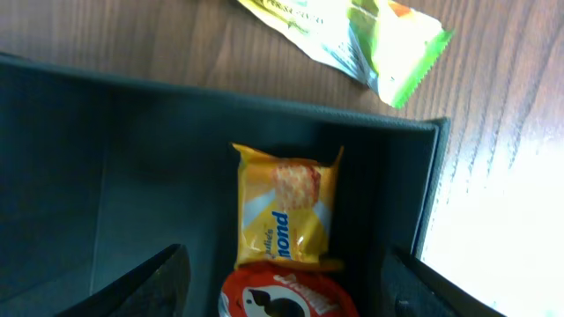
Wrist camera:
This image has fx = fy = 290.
gap fingertips the Apollo packet @ x=373, y=38:
110 mm
the yellow packet @ x=286, y=185 distance from fingertips:
58 mm
